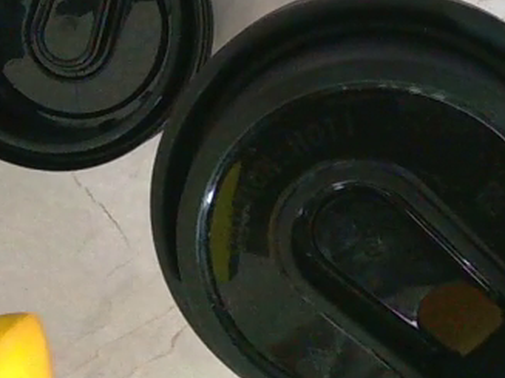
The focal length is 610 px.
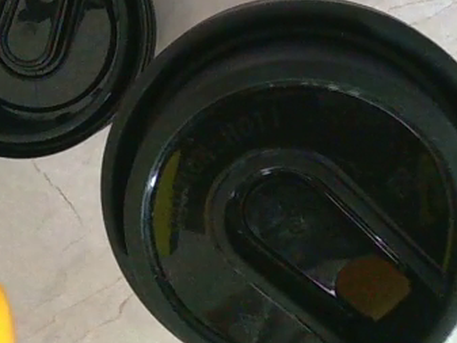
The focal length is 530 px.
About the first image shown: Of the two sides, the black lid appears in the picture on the left.
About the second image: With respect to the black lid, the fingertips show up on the right side of the frame.
